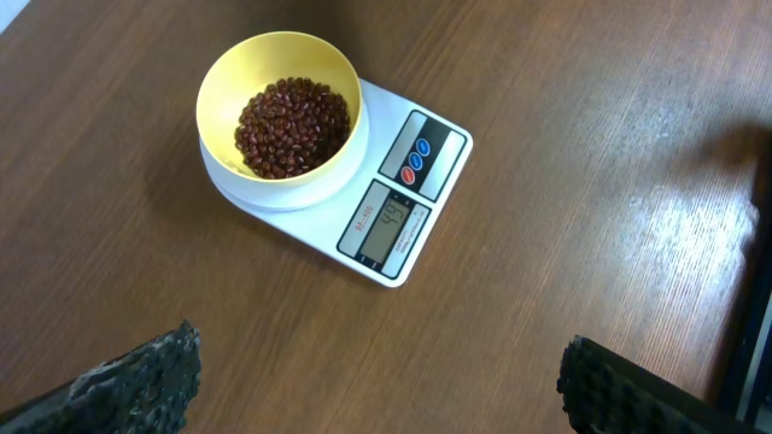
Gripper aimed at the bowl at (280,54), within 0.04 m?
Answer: no
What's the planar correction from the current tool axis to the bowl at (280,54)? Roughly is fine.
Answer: 0.08 m left; 0.05 m up
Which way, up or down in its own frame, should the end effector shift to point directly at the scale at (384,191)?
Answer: down
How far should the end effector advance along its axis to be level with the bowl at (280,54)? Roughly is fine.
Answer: ~0.26 m
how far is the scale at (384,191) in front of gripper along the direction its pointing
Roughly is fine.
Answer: ~0.23 m
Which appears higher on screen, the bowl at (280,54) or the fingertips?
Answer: the bowl at (280,54)
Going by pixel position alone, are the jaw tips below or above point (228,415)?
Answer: above
